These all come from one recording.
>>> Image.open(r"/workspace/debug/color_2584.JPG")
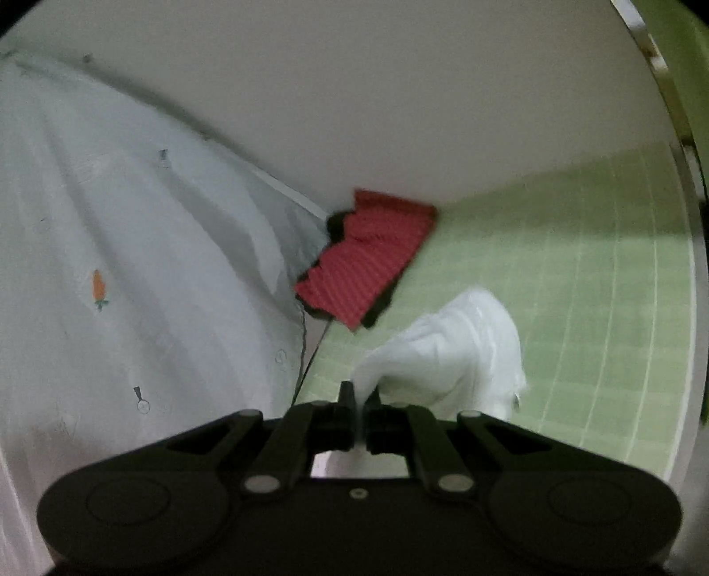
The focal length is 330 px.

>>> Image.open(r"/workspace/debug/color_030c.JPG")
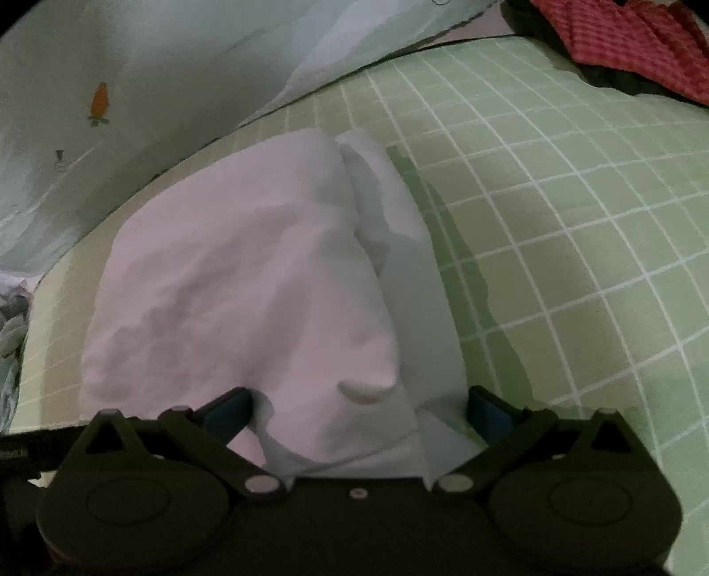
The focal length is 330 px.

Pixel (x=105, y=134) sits 12 inches from the camera.
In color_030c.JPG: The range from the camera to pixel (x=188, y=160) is 16 inches.
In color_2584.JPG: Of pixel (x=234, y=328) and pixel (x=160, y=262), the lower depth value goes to pixel (x=160, y=262).
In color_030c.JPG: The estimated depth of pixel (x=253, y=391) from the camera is 5 inches.
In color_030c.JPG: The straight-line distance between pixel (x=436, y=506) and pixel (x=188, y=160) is 20 inches.
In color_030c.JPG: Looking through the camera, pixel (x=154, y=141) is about 14 inches away.
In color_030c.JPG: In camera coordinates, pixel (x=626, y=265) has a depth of 6 inches.
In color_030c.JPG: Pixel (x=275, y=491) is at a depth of 2 inches.
